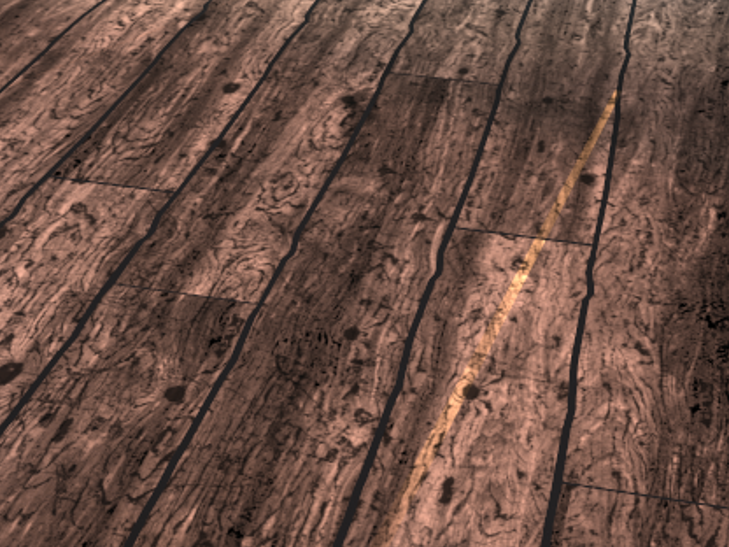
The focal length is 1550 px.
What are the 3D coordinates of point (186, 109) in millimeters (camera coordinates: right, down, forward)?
(-307, -283, 2662)

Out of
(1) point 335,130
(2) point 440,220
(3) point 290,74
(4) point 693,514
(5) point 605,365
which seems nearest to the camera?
(4) point 693,514

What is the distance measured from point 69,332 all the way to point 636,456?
2.41ft

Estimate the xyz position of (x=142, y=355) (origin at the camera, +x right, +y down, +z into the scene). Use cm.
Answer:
(-28, 10, 197)

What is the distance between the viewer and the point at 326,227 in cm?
230

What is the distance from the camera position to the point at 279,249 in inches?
87.7

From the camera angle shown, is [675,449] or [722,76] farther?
[722,76]

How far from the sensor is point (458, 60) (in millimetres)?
2928

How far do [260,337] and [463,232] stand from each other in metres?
0.43

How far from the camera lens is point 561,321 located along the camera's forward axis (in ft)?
6.85

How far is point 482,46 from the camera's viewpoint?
118 inches

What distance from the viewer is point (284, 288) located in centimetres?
213

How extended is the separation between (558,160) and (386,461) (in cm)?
90

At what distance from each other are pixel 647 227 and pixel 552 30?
862mm

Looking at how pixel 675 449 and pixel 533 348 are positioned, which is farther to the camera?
pixel 533 348

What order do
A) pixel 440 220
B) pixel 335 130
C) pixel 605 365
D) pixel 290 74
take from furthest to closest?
pixel 290 74 > pixel 335 130 > pixel 440 220 > pixel 605 365

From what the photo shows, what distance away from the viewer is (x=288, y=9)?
3.15m

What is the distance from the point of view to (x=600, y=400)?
1.93 meters

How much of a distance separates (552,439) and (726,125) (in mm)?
1050

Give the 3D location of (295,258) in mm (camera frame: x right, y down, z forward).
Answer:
(-99, -22, 2207)

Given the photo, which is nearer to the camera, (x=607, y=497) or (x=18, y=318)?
(x=607, y=497)

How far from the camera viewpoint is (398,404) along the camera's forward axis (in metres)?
1.90

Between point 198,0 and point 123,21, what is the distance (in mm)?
199
